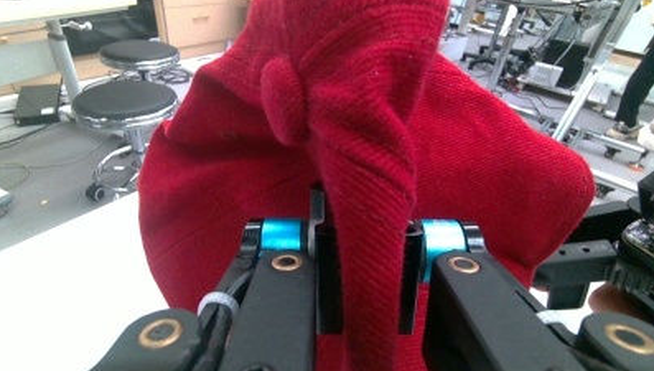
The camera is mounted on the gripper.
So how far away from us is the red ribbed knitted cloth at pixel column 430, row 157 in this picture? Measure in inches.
Roughly 5.1 in
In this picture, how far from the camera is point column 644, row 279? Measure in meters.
Roughly 0.152 m
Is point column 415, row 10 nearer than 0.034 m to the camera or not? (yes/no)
No
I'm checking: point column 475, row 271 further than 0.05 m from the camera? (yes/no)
Yes
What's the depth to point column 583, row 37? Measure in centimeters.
Roughly 254.0 cm
